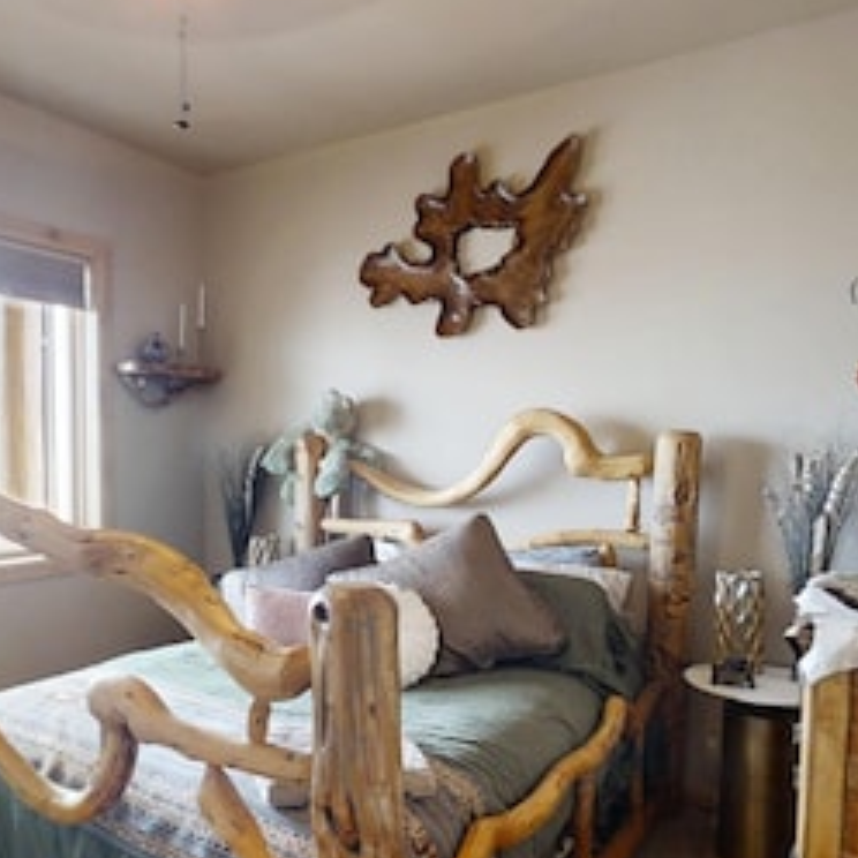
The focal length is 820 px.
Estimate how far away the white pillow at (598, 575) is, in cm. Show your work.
Edges: (514, 562), (629, 613)
Physical size: about 40.5 cm
Size in the image = sqrt((629 - 514)^2 + (613 - 562)^2) = 126 px
Distance from the camera = focal length * physical size / size in the image = 820 * 40.5 / 126 = 263.6 cm
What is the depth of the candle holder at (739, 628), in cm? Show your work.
Edges: (740, 569), (738, 687)
Physical size: about 35.4 cm
Size in the image = sqrt((740 - 738)^2 + (687 - 569)^2) = 118 px
Distance from the camera = focal length * physical size / size in the image = 820 * 35.4 / 118 = 246.0 cm
